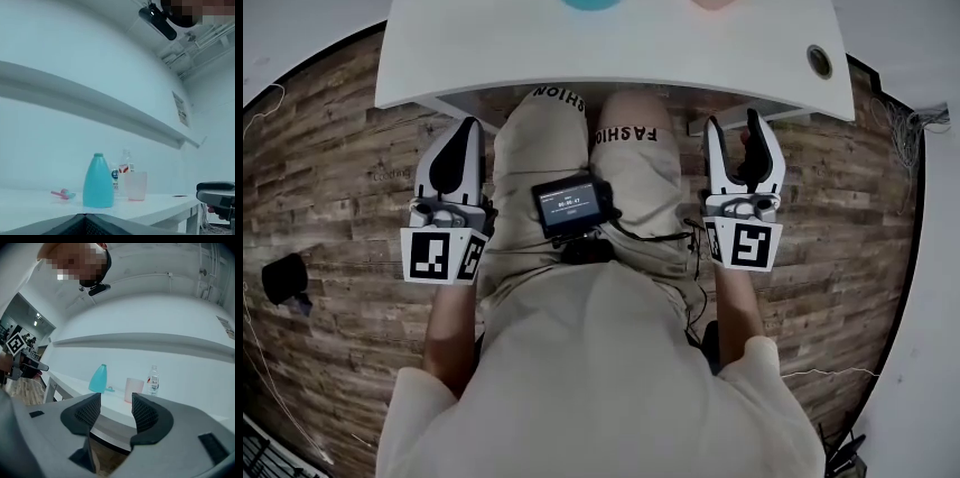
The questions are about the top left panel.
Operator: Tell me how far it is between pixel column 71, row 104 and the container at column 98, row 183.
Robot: approximately 30.9 inches
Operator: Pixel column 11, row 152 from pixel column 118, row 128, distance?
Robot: approximately 34.4 inches
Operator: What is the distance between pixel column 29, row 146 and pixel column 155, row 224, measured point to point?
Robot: approximately 28.6 inches
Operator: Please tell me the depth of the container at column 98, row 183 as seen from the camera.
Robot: approximately 10.7 inches
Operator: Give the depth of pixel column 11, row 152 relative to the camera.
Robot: approximately 21.1 inches
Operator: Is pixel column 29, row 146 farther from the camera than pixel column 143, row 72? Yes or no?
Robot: no
